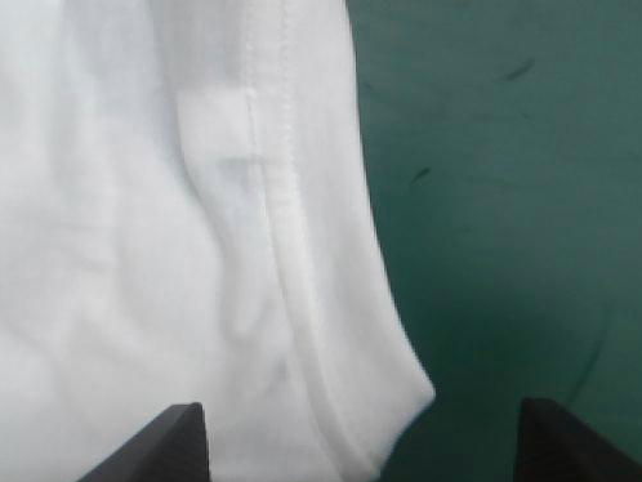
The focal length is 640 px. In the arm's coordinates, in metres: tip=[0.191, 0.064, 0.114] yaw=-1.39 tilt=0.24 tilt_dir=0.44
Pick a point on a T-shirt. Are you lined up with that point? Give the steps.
T-shirt: pixel (156, 232)
Where the gripper would land: (361, 392)
Gap right in the image ≈ -0.049 m
Gap up in the image ≈ 0.037 m
Image right, in the arm's axes = (cos(yaw), sin(yaw)) = (cos(-1.39), sin(-1.39)) = (0.180, -0.984)
Image up, in the arm's axes = (-sin(yaw), cos(yaw)) = (0.984, 0.180)
Move = gap right × image right + gap up × image up = -0.049 × (0.180, -0.984) + 0.037 × (0.984, 0.180) = (0.028, 0.055) m
New position = tip + move = (0.191, 0.064) + (0.028, 0.055) = (0.219, 0.119) m
Length of the move = √(0.028² + 0.055²) = 0.062 m
Lined up (within 0.02 m)? 0.062 ≥ 0.02, so no
